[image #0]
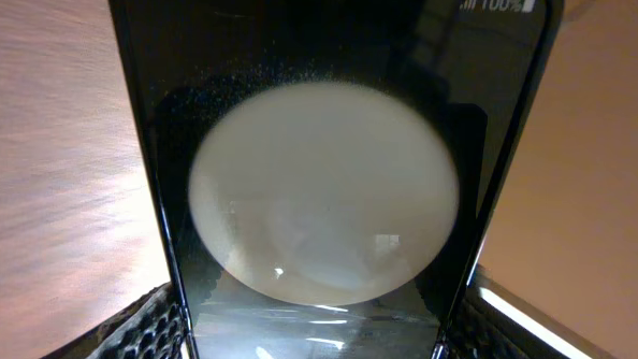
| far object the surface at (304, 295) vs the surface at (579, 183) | the surface at (579, 183) |
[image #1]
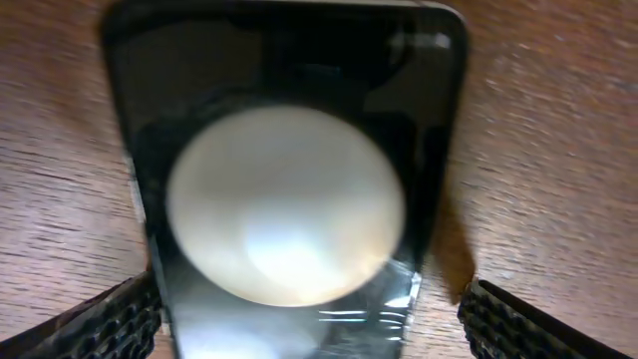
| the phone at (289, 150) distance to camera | 7.4 cm |
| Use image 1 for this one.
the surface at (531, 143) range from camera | 8.0 cm |
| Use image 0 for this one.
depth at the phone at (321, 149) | 7.1 cm |
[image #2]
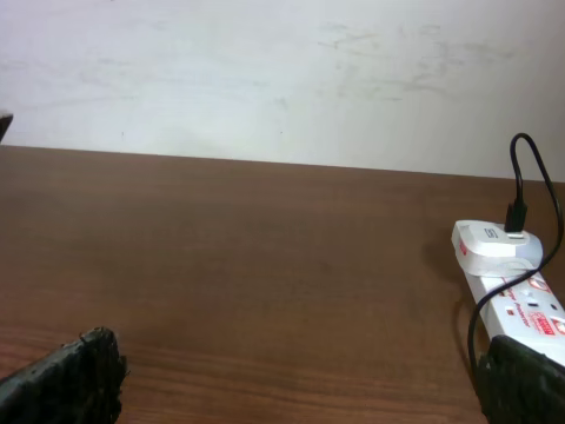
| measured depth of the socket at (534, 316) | 29.4 cm |
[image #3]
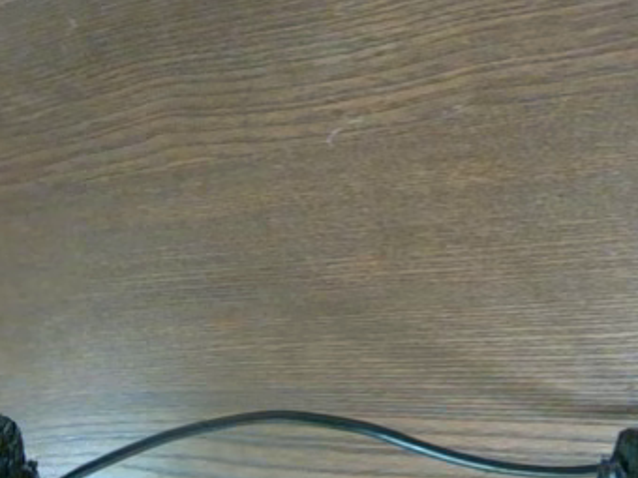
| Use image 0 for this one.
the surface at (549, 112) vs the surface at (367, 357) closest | the surface at (367, 357) |
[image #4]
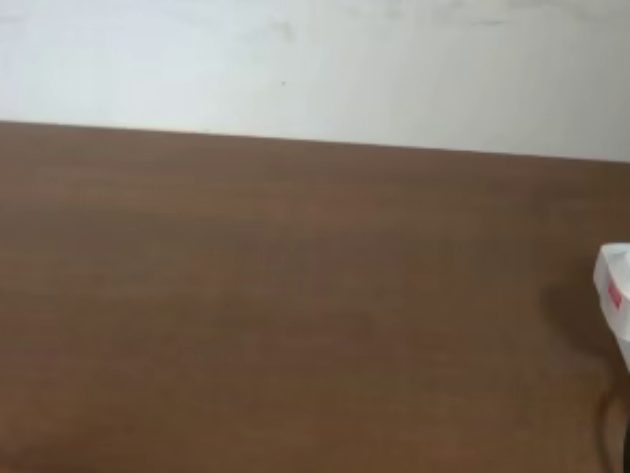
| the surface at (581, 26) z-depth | 55.3 cm |
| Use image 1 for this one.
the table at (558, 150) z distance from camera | 8.0 cm |
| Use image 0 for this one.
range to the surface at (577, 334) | 80.4 cm |
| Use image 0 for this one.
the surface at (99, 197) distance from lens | 17.4 cm |
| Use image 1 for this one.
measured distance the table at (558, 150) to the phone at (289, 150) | 6.7 cm |
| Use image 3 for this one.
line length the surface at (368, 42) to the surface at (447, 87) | 4.2 cm |
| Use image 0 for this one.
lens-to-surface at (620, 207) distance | 71.0 cm |
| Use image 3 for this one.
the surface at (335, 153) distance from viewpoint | 28.2 cm |
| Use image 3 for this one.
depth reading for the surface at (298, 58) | 28.4 cm |
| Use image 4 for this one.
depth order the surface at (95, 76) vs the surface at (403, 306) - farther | the surface at (95, 76) |
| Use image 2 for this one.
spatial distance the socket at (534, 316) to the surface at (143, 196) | 46.8 cm |
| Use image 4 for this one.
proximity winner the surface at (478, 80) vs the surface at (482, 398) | the surface at (482, 398) |
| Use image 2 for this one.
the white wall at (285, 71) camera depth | 55.7 cm |
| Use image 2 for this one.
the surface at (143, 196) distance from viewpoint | 52.8 cm |
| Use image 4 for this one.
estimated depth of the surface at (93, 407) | 34.0 cm |
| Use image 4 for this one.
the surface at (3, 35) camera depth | 60.5 cm |
